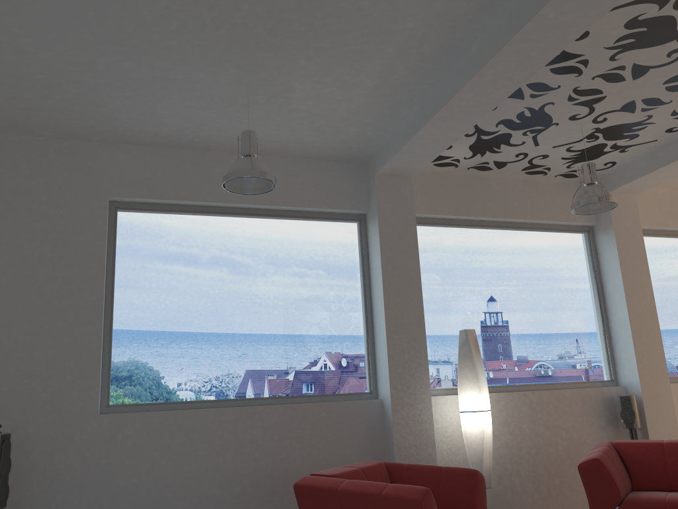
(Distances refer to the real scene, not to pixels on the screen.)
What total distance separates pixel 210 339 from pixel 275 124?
194 cm

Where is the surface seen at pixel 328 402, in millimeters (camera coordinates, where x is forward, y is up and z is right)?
(5200, -1310, -91)

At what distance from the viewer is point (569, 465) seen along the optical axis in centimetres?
580

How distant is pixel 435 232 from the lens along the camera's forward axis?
612 cm

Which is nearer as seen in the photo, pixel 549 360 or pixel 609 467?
pixel 609 467

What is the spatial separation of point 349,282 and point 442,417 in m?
1.54

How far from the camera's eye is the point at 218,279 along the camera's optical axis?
17.3 ft

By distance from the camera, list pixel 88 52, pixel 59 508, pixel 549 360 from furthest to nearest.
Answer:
pixel 549 360, pixel 59 508, pixel 88 52

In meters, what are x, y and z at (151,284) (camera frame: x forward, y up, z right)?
(5.10, -0.26, -1.62)

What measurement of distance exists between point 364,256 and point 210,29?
2743 millimetres

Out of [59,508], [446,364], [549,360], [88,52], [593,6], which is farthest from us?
[549,360]

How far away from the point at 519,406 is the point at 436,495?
190 centimetres

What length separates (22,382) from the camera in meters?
4.49

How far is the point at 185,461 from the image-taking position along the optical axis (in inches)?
186

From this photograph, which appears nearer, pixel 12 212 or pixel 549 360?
pixel 12 212

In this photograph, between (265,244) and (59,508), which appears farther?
(265,244)

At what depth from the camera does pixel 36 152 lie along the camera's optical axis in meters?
4.94

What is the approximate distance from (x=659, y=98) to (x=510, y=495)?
377cm

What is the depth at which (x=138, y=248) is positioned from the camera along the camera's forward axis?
16.8 ft

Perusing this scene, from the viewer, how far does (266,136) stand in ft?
17.0

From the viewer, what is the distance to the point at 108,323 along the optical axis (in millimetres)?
4883

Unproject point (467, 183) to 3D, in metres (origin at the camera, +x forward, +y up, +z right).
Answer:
(6.24, 0.76, 1.37)

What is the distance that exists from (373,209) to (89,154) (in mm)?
2599
